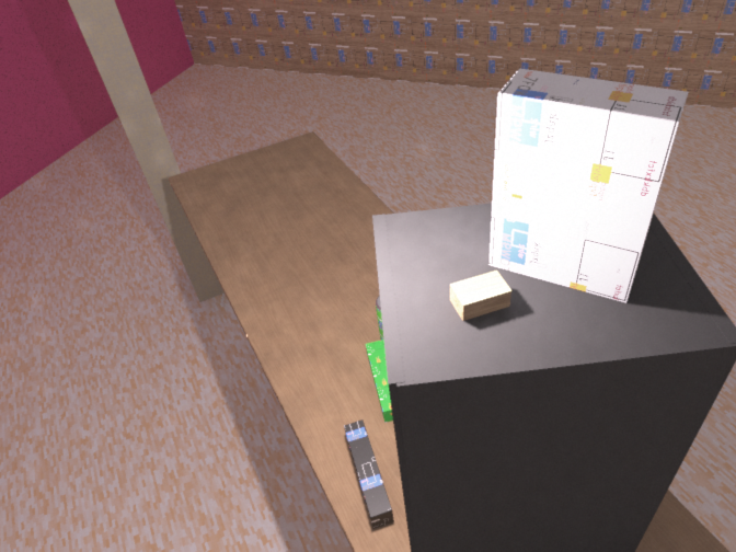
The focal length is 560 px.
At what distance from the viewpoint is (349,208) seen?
1.71m

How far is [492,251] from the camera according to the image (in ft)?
2.13

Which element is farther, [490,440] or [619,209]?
[490,440]

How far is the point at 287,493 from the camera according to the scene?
1.84 meters

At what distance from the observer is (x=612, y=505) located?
764 mm

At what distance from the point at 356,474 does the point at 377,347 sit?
28.1 centimetres

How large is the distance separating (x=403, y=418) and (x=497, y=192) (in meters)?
0.26

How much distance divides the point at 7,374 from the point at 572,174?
2.50m

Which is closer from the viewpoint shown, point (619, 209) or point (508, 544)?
point (619, 209)

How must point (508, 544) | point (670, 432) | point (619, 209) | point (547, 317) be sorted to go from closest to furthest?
point (619, 209) < point (547, 317) < point (670, 432) < point (508, 544)

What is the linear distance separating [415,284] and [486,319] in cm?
9.7

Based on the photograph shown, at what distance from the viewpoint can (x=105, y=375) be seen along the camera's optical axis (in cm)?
229.8

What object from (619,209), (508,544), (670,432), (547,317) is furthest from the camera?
(508,544)

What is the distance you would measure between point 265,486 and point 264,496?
3.3 cm

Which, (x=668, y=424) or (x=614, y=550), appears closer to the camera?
(x=668, y=424)

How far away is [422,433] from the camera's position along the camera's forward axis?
611 mm

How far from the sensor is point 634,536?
0.84 m

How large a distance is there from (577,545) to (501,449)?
1.124 feet

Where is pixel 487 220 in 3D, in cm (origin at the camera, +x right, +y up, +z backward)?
(15.7, 7.2, -73.0)

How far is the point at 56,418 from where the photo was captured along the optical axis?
2167mm

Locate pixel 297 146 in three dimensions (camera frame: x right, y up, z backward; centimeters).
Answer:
(-24.8, 46.0, -202.2)

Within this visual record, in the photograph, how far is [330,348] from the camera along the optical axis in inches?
51.51

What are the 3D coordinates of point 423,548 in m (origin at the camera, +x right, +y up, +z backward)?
(0.081, -0.395, -0.814)
